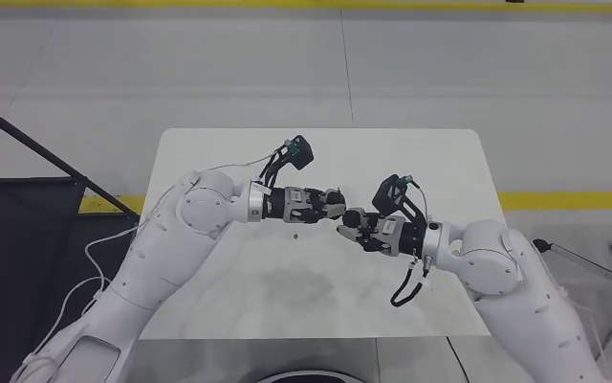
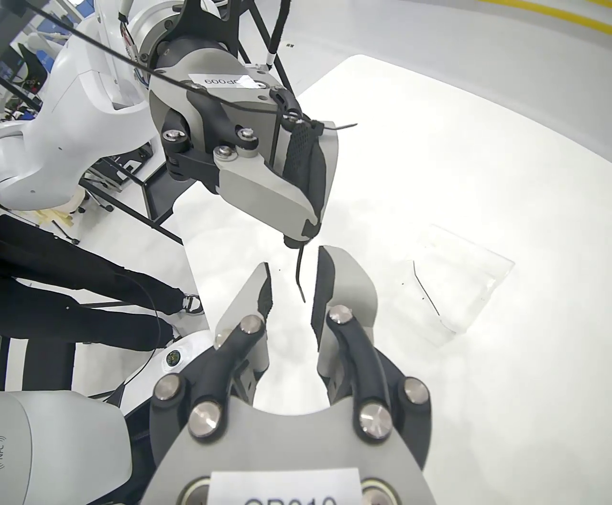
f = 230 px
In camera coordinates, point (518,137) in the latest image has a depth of 29.9 centimetres.
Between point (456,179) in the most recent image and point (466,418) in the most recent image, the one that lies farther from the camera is point (456,179) in the most recent image.
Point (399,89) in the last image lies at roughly 42.6 centimetres from the camera.
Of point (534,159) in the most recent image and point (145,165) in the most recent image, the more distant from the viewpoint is point (145,165) in the most recent image.
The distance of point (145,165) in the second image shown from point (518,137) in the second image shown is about 247.4 centimetres.
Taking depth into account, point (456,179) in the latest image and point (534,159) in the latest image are 9.7 centimetres apart.
